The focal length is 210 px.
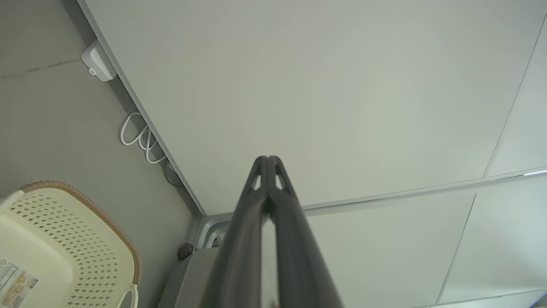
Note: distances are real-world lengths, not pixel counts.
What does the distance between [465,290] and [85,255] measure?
6.502 feet

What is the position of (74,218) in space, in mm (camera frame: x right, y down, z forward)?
(-371, 135, 378)

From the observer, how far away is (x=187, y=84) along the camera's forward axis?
2.026 ft

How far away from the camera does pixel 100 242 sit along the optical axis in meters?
0.42

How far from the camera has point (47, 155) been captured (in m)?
0.44

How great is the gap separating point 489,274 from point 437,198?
874 millimetres

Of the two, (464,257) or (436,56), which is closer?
(436,56)

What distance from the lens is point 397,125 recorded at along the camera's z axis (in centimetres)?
68.8

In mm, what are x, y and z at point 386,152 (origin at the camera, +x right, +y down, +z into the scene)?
(410, 19, 746)

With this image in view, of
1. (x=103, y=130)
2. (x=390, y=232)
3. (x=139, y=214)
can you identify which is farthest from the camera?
(x=390, y=232)

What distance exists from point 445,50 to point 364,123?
288mm

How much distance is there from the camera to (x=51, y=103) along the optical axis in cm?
46.2

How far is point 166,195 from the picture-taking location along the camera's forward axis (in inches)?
31.96

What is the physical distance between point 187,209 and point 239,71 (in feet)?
2.19

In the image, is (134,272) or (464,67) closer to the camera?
(134,272)

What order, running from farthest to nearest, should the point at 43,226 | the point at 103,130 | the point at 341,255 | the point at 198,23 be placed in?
1. the point at 341,255
2. the point at 103,130
3. the point at 198,23
4. the point at 43,226

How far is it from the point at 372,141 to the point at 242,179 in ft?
1.60

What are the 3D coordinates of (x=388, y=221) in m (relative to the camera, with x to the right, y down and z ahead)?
(0.530, 0.339, 0.944)

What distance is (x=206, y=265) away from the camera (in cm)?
66.2

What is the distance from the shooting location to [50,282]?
1.259 feet

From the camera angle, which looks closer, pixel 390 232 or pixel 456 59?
pixel 456 59

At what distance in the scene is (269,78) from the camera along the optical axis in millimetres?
607

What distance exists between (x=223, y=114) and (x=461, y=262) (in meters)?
1.45
